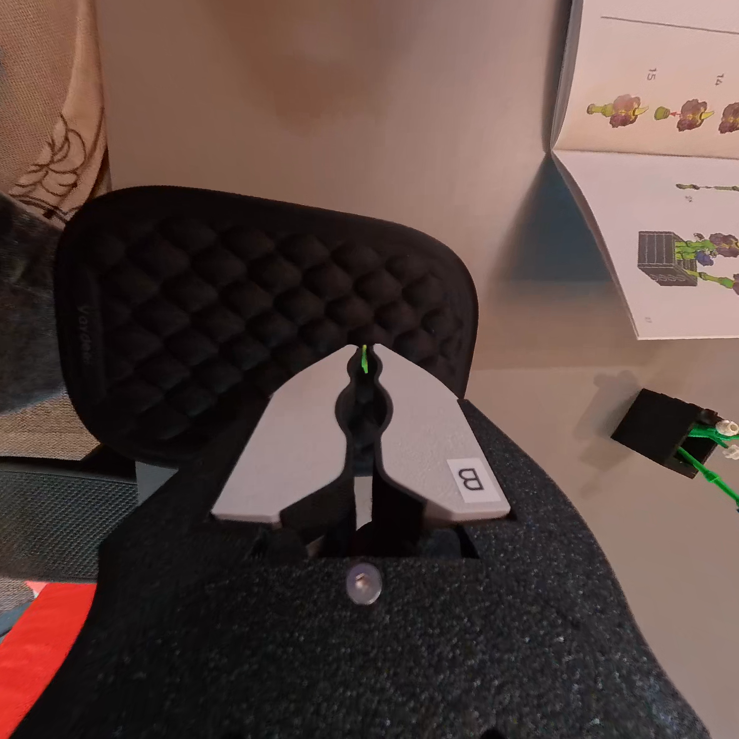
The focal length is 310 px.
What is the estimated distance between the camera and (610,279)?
0.168 metres

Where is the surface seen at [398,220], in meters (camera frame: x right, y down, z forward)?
(0.014, -0.071, 0.147)

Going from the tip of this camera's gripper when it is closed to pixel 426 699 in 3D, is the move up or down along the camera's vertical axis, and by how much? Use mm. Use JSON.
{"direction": "down", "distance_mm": 50}

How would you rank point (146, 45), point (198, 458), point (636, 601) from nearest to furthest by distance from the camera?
1. point (198, 458)
2. point (146, 45)
3. point (636, 601)

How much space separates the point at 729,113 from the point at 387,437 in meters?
0.226

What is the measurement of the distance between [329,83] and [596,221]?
0.404 feet

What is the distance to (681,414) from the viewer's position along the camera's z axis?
16.5 cm

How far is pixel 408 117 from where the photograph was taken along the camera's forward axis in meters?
0.137

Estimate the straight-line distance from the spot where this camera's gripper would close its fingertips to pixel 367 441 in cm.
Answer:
4.5

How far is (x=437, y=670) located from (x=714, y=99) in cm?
24.7

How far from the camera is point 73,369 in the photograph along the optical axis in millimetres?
128

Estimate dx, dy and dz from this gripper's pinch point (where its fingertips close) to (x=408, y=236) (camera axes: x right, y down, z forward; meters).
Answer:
(0.019, -0.049, -0.010)

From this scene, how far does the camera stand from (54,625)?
75.4cm

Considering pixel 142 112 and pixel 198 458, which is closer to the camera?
pixel 198 458

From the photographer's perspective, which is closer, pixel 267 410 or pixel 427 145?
pixel 267 410

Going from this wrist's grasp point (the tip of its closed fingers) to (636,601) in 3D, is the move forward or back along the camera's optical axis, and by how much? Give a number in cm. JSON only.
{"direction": "forward", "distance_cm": 9.2}

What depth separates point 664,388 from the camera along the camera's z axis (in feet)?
0.624

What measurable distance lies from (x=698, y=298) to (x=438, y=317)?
3.76 inches

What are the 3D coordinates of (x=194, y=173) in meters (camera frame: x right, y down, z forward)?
(-0.074, -0.083, 0.132)

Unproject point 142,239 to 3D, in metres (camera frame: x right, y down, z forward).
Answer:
(-0.088, -0.050, 0.120)

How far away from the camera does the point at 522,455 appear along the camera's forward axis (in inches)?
3.05

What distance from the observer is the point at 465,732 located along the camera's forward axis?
0.037m

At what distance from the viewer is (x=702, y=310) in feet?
0.376

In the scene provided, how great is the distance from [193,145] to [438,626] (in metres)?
0.176

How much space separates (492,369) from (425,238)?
0.265 feet

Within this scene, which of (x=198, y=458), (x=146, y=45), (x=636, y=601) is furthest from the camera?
(x=636, y=601)

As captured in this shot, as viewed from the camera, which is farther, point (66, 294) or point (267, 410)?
point (66, 294)
